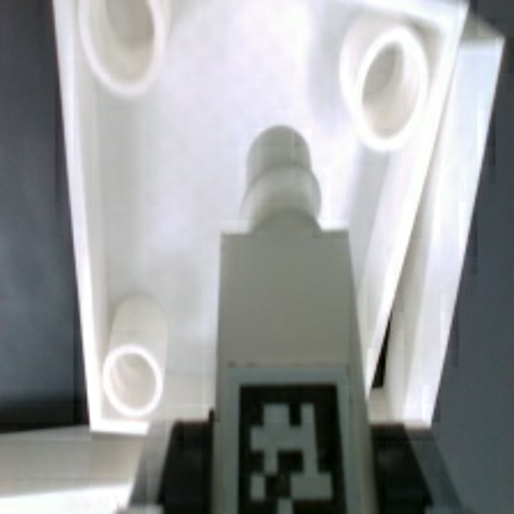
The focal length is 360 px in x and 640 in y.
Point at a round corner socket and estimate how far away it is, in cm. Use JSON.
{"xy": [384, 72], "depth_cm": 18.3}
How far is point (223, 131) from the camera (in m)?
0.189
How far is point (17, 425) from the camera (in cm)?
25.0
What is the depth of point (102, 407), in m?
0.210
